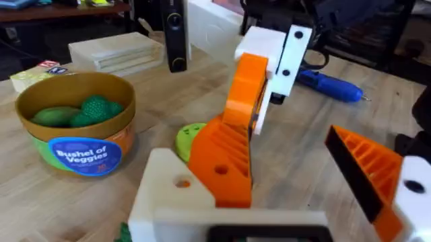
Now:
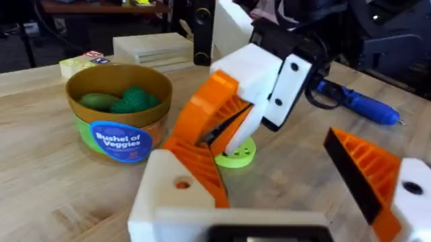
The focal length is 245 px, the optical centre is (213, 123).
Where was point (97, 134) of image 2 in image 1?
[58, 151]
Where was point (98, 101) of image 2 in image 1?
[55, 116]
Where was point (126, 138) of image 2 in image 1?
[90, 152]
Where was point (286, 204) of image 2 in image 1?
[264, 193]
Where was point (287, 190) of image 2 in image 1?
[264, 180]
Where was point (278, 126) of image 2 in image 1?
moved
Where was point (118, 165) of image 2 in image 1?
[87, 179]
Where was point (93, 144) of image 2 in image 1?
[56, 163]
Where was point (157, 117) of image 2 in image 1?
[123, 124]
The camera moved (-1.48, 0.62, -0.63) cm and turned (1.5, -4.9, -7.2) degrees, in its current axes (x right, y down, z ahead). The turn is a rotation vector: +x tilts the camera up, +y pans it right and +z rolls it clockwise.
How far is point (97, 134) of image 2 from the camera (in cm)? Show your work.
Same point in image 1: (58, 151)
Lens distortion: small
Without the rotation = (58, 151) rotated by (-1.5, 4.9, 7.2) degrees = (83, 138)
Parallax in x = 83 - 97 = -14 px
Pixels from centre = 83 - 213 = -130 px
Depth = (focal length · move right - pixels from centre · move ahead) / parallax = (245 · (-1.48) - (-130) · (-0.63)) / (-14) = (-362.6 - 81.9) / (-14) = -444.5 / (-14) = 31.8 cm
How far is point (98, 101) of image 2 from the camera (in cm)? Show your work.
Same point in image 1: (55, 116)
Lens distortion: small
Without the rotation = (55, 116) rotated by (-1.5, 4.9, 7.2) degrees = (85, 105)
Parallax in x = 85 - 98 = -13 px
Pixels from centre = 85 - 213 = -128 px
Depth = (focal length · move right - pixels from centre · move ahead) / parallax = (245 · (-1.48) - (-128) · (-0.63)) / (-13) = (-362.6 - 80.64) / (-13) = -443.24 / (-13) = 34.1 cm
